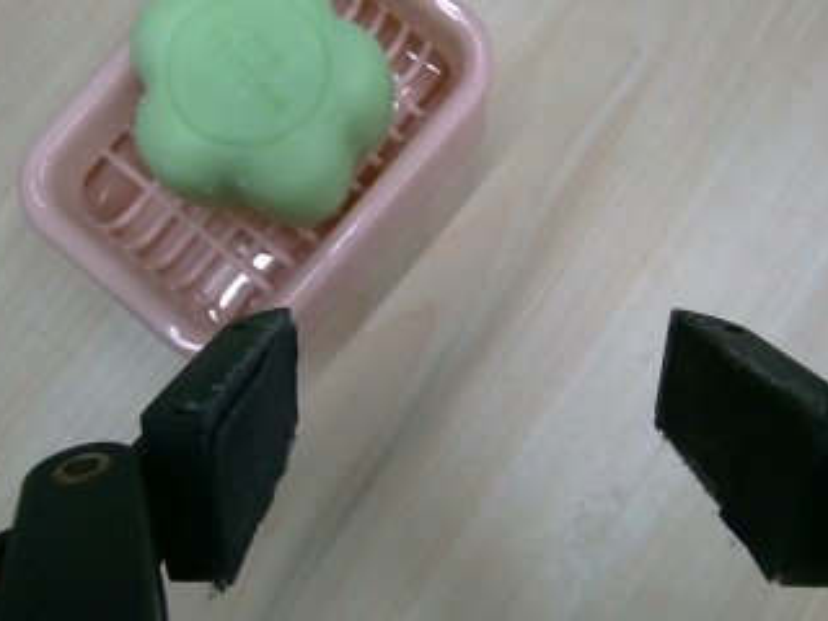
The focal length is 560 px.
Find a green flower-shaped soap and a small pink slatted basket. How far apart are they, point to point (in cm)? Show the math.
Green flower-shaped soap: pixel (262, 112), depth ≈ 13.0 cm
Small pink slatted basket: pixel (197, 265), depth ≈ 16.4 cm
Offset in the image plane ≈ 4.4 cm
Depth offset = 16.4 - 13.0 = 3.4 cm
Distance = √(offset in the image plane² + depth offset²) = √(4.4² + 3.4²) = 5.6 cm
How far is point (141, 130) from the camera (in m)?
0.13
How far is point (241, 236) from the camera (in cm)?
16.5
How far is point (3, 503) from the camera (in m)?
0.17
